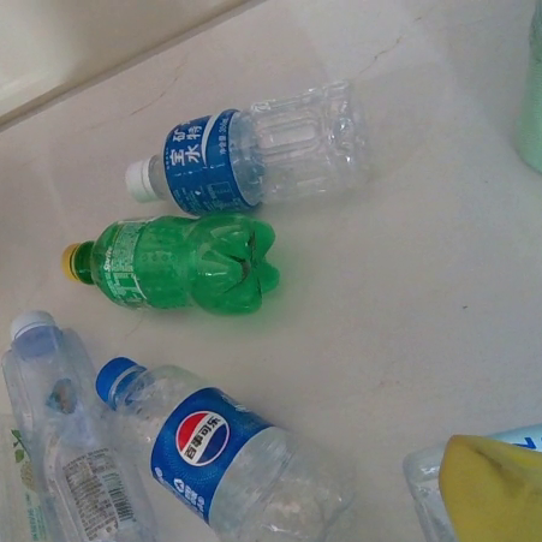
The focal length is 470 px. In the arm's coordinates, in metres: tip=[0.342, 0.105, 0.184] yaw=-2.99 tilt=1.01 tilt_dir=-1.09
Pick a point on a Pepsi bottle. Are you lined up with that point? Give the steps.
Pepsi bottle: at (228, 469)
Spot straight below the gripper: (351, 495)
Gap right in the picture ~ -0.047 m
Gap up in the picture ~ 0.010 m
Picture right, in the arm's axes = (cos(yaw), sin(yaw)) = (cos(-2.99), sin(-2.99)) = (-0.989, -0.151)
Picture up, in the arm's axes = (-sin(yaw), cos(yaw)) = (0.151, -0.989)
Move = gap right * picture right + gap up * picture up = -0.047 * (-0.989, -0.151) + 0.010 * (0.151, -0.989) = (0.048, -0.003) m
Target = tip + move = (0.342, 0.105) + (0.048, -0.003) = (0.390, 0.102) m
Length of the move = sqrt(0.048**2 + (-0.003)**2) = 0.048 m
Lined up (within 0.02 m)? 0.048 >= 0.02, so no
